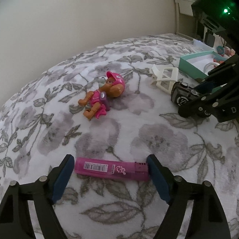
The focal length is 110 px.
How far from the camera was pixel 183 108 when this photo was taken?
0.136m

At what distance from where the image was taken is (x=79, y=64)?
274 mm

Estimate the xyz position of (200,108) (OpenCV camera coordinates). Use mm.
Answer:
(101, -15, 114)

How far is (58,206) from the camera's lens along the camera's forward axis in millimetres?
88

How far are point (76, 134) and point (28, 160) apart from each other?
0.096 metres

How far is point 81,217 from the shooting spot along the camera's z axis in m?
0.082

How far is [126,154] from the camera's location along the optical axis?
0.408 ft

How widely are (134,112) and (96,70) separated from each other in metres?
0.148

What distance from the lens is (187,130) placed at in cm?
13.3

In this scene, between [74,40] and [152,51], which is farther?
[74,40]

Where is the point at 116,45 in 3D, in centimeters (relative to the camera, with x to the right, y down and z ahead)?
(-0.3, -25.7, 33.2)

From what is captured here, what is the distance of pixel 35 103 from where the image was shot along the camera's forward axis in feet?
0.676

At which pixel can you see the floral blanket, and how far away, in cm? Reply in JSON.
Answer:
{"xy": [55, 128], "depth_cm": 15.5}

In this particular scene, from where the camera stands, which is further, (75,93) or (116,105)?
(75,93)

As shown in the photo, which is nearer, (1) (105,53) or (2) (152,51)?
(2) (152,51)

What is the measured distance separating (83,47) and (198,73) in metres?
0.385

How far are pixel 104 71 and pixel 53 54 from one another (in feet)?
0.821

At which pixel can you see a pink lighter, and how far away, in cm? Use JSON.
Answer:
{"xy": [112, 170], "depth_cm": 10.5}

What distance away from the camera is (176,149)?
0.395 ft
